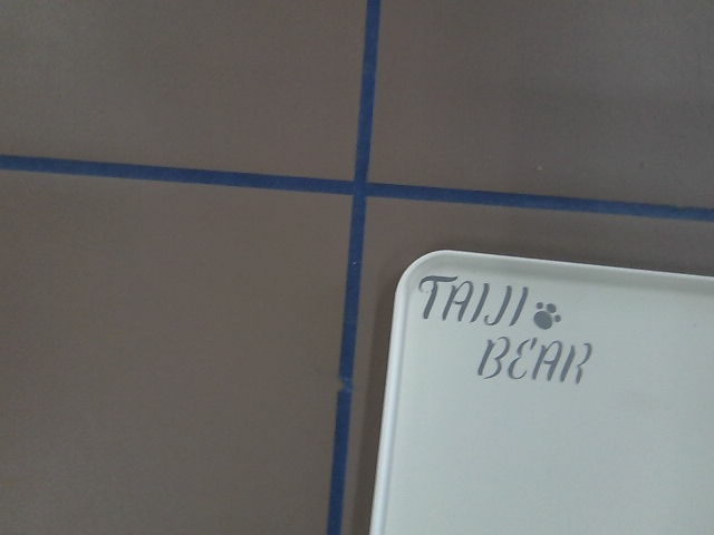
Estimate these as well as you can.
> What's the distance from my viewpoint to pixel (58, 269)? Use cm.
35.0
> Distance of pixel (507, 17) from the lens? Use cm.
37.6
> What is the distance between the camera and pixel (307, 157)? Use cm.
36.4
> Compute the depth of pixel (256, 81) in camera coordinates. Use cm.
36.2
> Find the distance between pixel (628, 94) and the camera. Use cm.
38.1
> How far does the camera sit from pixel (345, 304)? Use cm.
36.2
